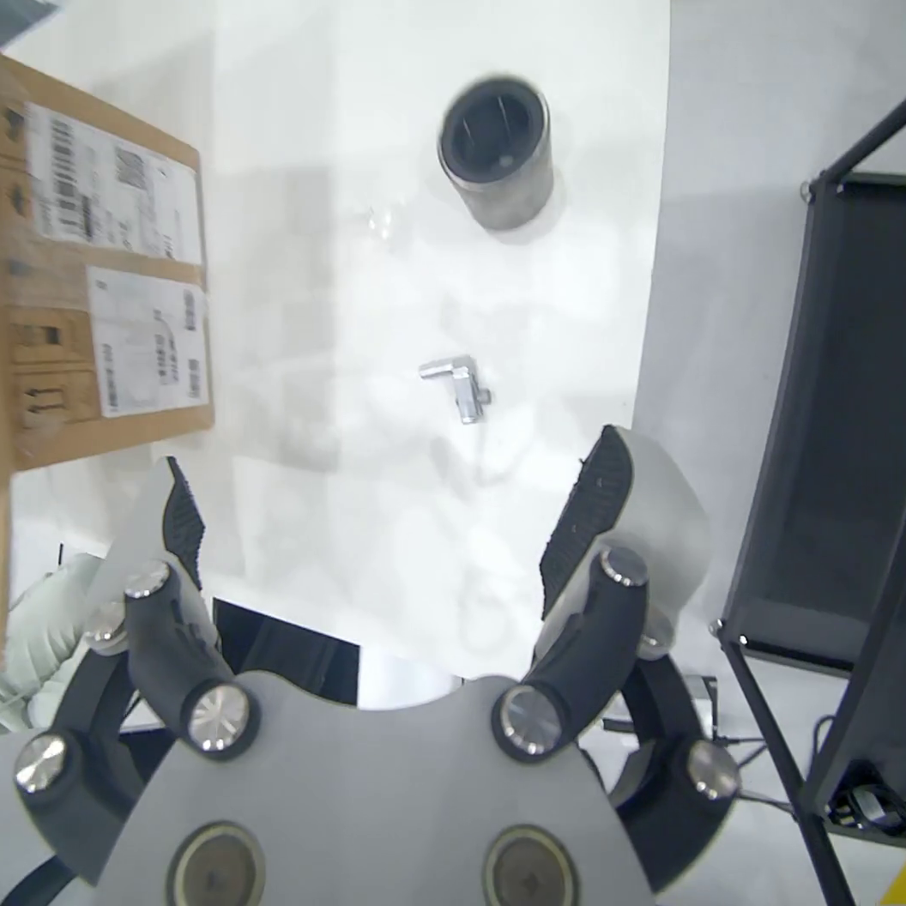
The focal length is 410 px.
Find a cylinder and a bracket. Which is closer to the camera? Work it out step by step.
Cylinder: pixel (495, 155), depth ~ 19.7 cm
Bracket: pixel (458, 383), depth ~ 25.8 cm
Depths: 19.7 < 25.8
Answer: cylinder
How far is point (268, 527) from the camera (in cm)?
37.0
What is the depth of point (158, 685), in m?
0.063
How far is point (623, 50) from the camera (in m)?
0.209
